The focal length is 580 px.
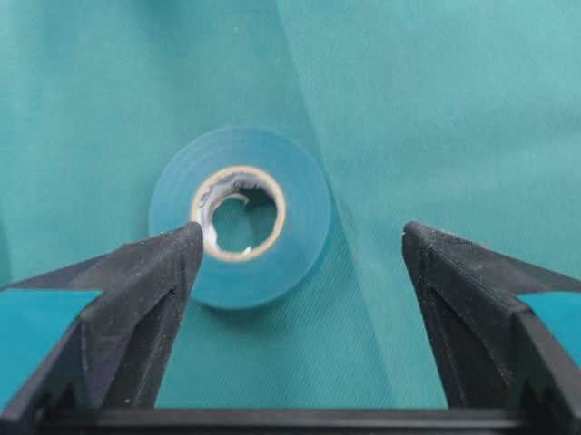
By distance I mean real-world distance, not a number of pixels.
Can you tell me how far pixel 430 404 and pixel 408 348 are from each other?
2.1cm

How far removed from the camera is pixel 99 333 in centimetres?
9.9

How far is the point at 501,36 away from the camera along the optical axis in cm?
24.4

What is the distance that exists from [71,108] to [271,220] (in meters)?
0.109

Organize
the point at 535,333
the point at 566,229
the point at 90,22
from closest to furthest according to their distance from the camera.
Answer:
the point at 535,333 → the point at 566,229 → the point at 90,22

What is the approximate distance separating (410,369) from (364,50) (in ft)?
0.443

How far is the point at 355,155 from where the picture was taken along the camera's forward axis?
240 millimetres

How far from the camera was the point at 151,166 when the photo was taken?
0.251 metres

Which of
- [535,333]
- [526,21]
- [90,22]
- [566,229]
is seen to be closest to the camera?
[535,333]

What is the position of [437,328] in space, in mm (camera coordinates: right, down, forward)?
(37, 27, 138)

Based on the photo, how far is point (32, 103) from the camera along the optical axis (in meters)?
0.268

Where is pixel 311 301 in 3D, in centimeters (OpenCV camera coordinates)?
(1.2, 3.4, 22.6)

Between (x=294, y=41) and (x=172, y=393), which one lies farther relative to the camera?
(x=294, y=41)

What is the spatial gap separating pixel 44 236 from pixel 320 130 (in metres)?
0.128

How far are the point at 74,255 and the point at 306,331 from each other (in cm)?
10.3

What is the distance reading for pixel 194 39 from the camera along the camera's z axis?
26.5 cm

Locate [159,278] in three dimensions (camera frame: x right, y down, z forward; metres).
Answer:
(-0.028, 0.015, 0.130)

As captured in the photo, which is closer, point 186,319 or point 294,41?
point 186,319

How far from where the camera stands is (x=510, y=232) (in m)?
0.223

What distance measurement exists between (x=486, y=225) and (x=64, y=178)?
179mm

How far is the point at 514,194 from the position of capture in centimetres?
22.6

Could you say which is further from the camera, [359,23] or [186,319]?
[359,23]

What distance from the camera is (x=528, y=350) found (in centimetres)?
9.1
